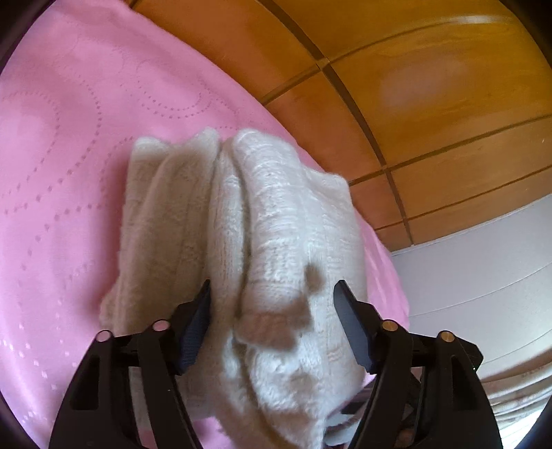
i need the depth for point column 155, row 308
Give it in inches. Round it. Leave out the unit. 4
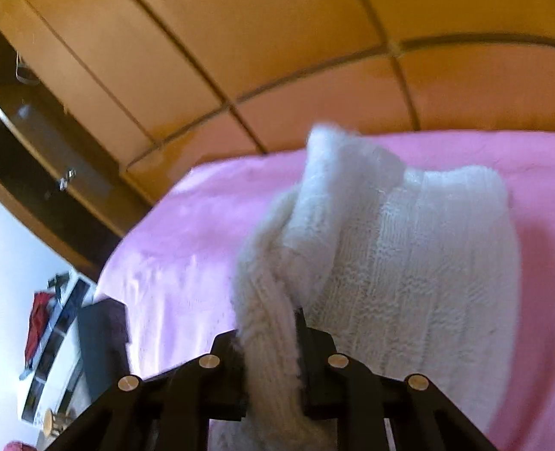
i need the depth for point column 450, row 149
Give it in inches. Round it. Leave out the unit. 14
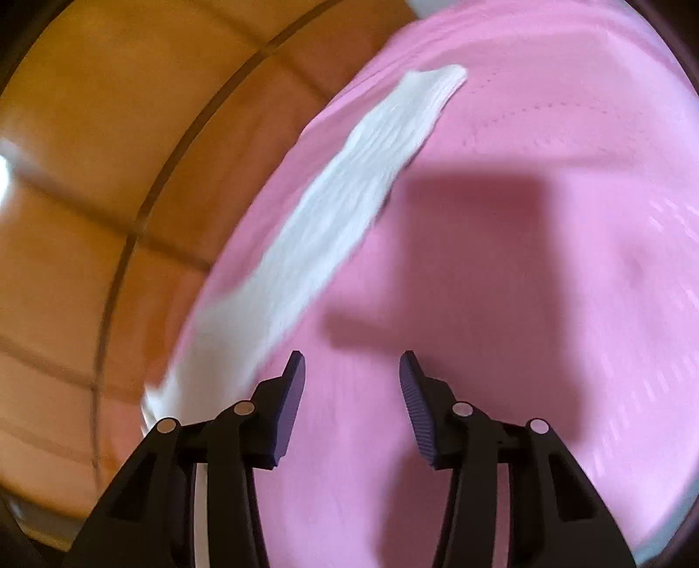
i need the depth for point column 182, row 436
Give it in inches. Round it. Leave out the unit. 3
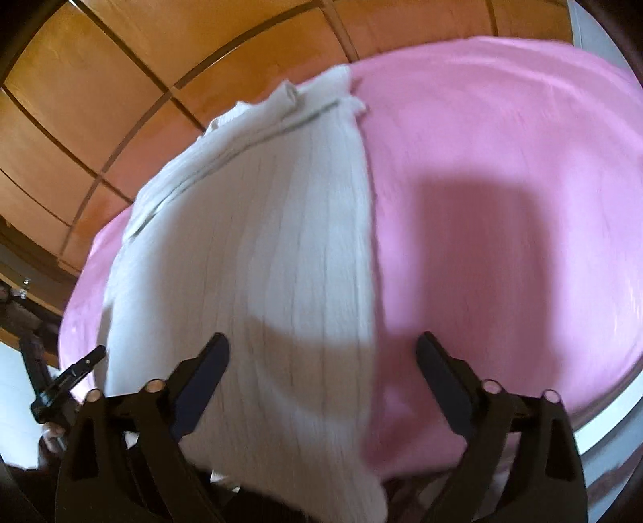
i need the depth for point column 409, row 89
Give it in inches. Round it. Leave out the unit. 9
